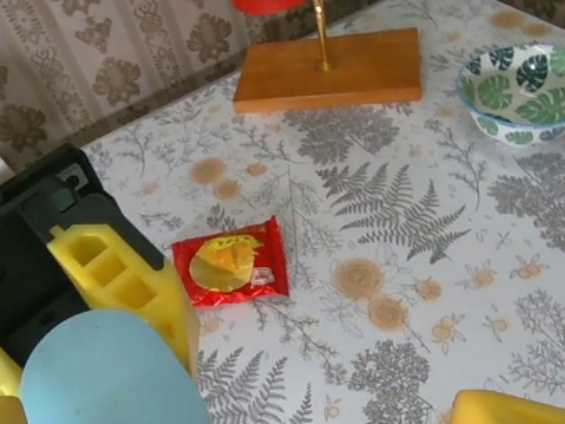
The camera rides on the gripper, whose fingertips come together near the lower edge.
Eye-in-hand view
Query: Sighting down the gripper, is the pale blue oval charging case at column 115, row 412 within 20 mm of that line? Write 1 for yes and 0 for no.
Result: 0
Query: Along the gripper's pointing direction, how far is the fingertip plane from the red snack packet at column 236, row 266, in mm? Reply in plain English.
Result: 344 mm from the fingertips.
Query: How much reach is still needed along the approach axis to get level with the pale blue oval charging case at column 115, row 412, in mm? Reply in plain English.
Result: The pale blue oval charging case at column 115, row 412 is 31 mm ahead.
